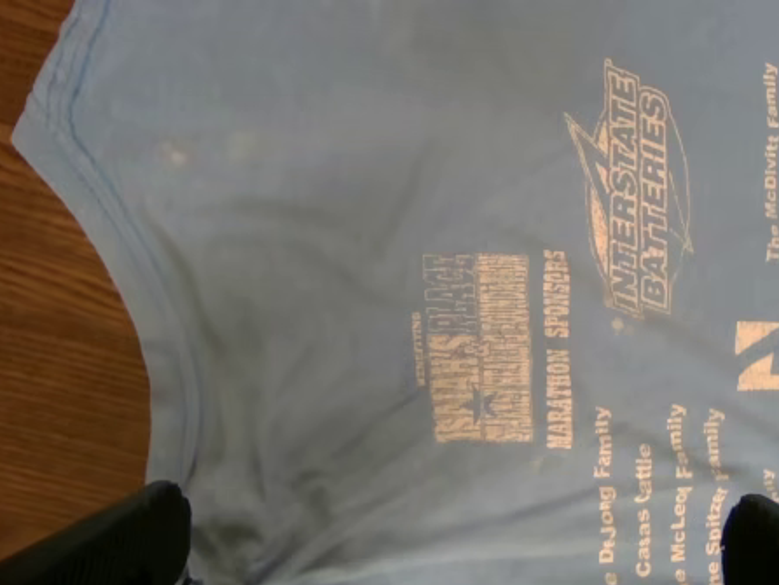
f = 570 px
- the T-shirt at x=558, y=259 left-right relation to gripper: right
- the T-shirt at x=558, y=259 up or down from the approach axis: down
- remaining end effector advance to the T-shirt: 18 cm
